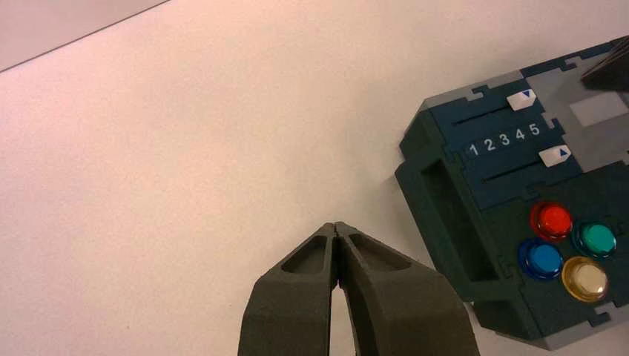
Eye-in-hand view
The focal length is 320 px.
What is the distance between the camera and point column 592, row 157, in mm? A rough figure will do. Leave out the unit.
269

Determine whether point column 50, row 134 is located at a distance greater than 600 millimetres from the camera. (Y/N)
N

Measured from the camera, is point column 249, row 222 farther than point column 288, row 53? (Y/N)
N

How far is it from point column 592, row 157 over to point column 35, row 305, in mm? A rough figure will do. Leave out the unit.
541

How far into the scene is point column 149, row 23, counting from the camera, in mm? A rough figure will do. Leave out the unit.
424

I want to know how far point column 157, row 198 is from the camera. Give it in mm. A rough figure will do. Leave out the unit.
353

